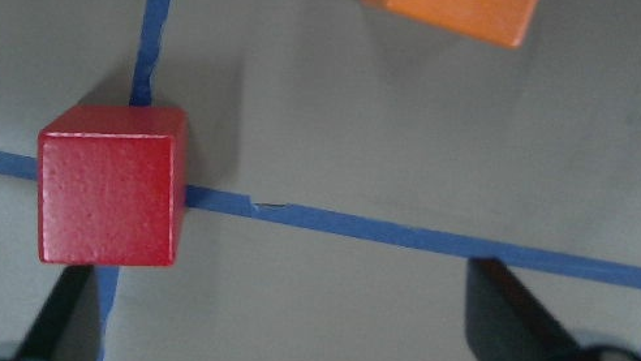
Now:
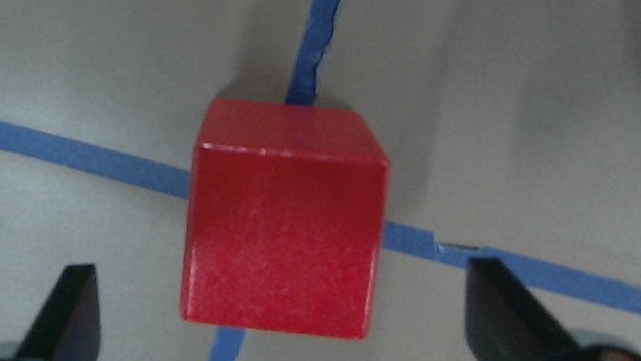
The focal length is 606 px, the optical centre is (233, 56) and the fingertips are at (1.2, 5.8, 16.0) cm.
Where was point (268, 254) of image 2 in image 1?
[96, 207]
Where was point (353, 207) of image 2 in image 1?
[153, 170]
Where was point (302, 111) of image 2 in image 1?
[135, 109]
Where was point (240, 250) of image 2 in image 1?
[76, 207]
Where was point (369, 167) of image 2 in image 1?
[160, 140]
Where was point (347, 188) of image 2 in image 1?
[147, 156]
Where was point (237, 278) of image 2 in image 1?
[76, 227]
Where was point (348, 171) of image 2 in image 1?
[146, 144]
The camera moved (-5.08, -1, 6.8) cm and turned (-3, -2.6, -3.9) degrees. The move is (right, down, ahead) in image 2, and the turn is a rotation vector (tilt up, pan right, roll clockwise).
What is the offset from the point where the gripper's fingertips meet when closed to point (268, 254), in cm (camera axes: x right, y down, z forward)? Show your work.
Same point in image 1: (96, 207)
Lens distortion: small
With the camera's turn undone = (96, 207) rotated by (3, 2.6, 3.9) degrees = (117, 164)
Shift in x = 117 - 268 = -151 px
Pixels from centre = 117 - 233 = -116 px
Depth = (focal length * move right - pixels from centre * move ahead) / shift = (606 * (-5.08) - (-116) * 6.8) / (-151) = (-3078.48 - (-788.8)) / (-151) = -2289.68 / (-151) = 15.2 cm
Right of the camera = (x - centre x) * depth / focal length = (268 - 233) * 15.2 / 606 = 0.9 cm
Down from the camera = (y - centre y) * depth / focal length = (254 - 56) * 15.2 / 606 = 5.0 cm
Offset = (right, down, depth) - fingertips = (0.9, 5.0, 15.2) - (1.2, 5.8, 16.0) = (-0.3, -0.8, -0.8) cm
Would closing now pinch that exact spot? yes
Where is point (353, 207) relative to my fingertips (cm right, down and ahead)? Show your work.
Same point in image 1: (153, 170)
Lens distortion: small
With the camera's turn undone = (153, 170) rotated by (3, 2.6, 3.9) degrees = (175, 132)
Shift in x = 175 - 353 = -178 px
Pixels from centre = 175 - 233 = -58 px
Depth = (focal length * move right - pixels from centre * move ahead) / shift = (606 * (-5.08) - (-58) * 6.8) / (-178) = (-3078.48 - (-394.4)) / (-178) = -2684.08 / (-178) = 15.1 cm
Right of the camera = (x - centre x) * depth / focal length = (353 - 233) * 15.1 / 606 = 3.0 cm
Down from the camera = (y - centre y) * depth / focal length = (207 - 56) * 15.1 / 606 = 3.8 cm
Offset = (right, down, depth) - fingertips = (3.0, 3.8, 15.1) - (1.2, 5.8, 16.0) = (1.8, -2.0, -0.9) cm
Would closing now pinch that exact spot? no
